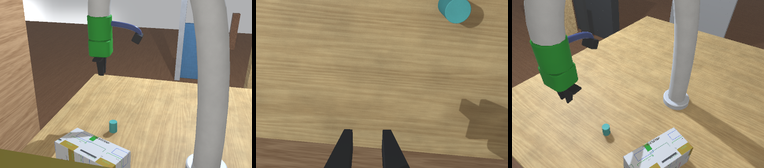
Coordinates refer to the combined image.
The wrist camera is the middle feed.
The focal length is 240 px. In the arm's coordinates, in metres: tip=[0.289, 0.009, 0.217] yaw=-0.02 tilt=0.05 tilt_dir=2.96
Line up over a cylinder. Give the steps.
Cylinder: at (454, 7)
Where the gripper would land: (374, 46)
Error right in the picture ≈ 0.068 m
Error up in the picture ≈ 0.049 m
Picture right, in the arm's axes = (cos(yaw), sin(yaw)) = (cos(-0.02), sin(-0.02)) = (1.000, -0.020)
Picture up, in the arm's axes = (-sin(yaw), cos(yaw)) = (0.020, 1.000)
Move = error right × picture right + error up × picture up = 0.068 × (1.000, -0.020) + 0.049 × (0.020, 1.000) = (0.069, 0.048) m
Target = tip + move = (0.289, 0.009) + (0.069, 0.048) = (0.358, 0.057) m
Length of the move = √(0.069² + 0.048²) = 0.084 m
Lined up before moving (within 0.02 m)? 0.084 ≥ 0.02, so no
